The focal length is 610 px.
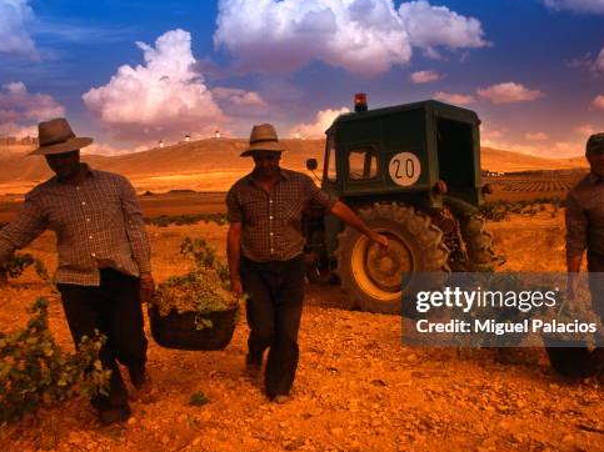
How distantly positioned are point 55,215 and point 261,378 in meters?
2.19

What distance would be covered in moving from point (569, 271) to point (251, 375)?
2.74 metres

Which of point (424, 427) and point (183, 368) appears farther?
point (183, 368)

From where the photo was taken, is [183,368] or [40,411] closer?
[40,411]

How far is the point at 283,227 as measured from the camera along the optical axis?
467cm

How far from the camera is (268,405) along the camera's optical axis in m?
4.62

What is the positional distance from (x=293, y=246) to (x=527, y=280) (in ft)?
13.2

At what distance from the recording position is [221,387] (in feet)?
16.4

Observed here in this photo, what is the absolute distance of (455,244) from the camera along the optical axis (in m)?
8.43

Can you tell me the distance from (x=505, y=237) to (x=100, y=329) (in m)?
11.6

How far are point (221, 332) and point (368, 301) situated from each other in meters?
3.43

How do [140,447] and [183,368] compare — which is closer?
[140,447]

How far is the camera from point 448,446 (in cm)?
382

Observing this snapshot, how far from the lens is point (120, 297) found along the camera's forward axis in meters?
4.31

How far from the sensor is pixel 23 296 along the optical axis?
951cm

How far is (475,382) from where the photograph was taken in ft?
16.1

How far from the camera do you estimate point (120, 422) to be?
14.1 feet

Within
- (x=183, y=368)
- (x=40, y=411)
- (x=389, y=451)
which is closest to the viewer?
(x=389, y=451)

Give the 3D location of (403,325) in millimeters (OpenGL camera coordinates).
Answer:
(1175, -1153, -7068)

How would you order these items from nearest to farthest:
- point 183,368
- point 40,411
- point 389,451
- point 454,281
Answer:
point 389,451 < point 40,411 < point 183,368 < point 454,281

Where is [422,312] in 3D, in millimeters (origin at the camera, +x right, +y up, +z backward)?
(1465, -1061, -7425)

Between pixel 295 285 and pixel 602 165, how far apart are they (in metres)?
2.55

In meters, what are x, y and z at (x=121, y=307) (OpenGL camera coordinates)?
(-1.24, -0.57, -4.32)
